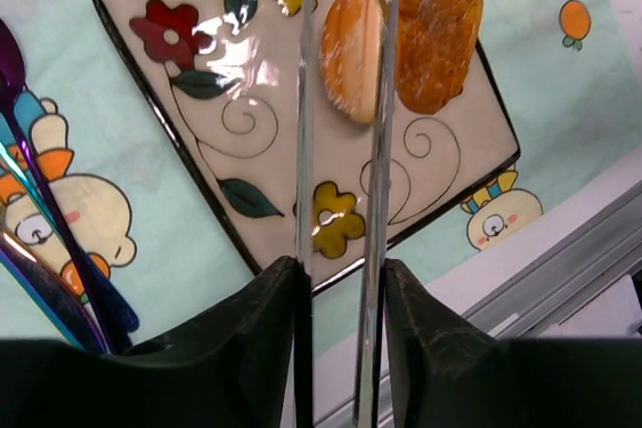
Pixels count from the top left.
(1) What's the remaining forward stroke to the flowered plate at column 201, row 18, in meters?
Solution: 0.168 m along the approach axis.
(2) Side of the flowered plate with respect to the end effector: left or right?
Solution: Should be left.
